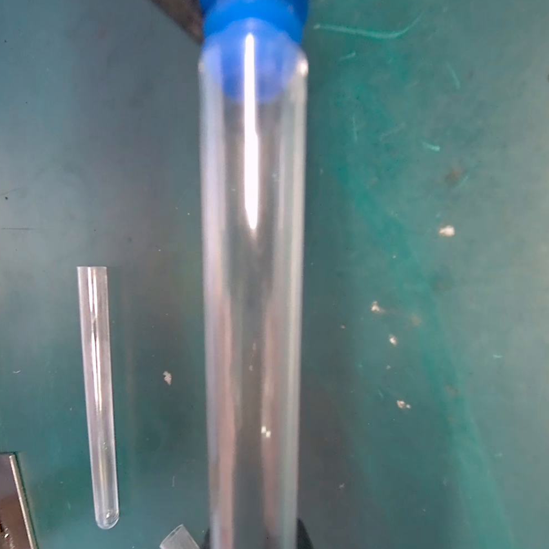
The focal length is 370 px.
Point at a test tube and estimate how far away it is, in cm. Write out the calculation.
Pixel: (89, 273)
Edges: (92, 266), (105, 528)
Apparent size = √((105 − 92)² + (528 − 266)²) = 262 px
Real size ≈ 14.7 cm
Depth = focal length × real size ÷ apparent size = 370 × 14.7 ÷ 262 = 20.8 cm
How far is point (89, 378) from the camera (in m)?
0.220
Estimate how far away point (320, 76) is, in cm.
13.0
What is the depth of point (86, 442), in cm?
23.9
